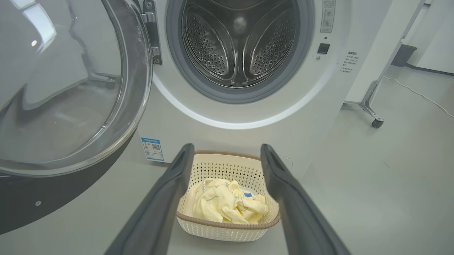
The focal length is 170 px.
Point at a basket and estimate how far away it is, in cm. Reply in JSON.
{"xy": [222, 165], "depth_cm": 57.9}
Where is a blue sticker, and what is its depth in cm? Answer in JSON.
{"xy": [151, 144], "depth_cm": 60.6}
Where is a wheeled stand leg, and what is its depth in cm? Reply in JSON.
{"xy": [377, 123], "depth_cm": 101.3}
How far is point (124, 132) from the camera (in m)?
0.283
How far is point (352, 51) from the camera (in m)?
0.371
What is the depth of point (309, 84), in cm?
43.9
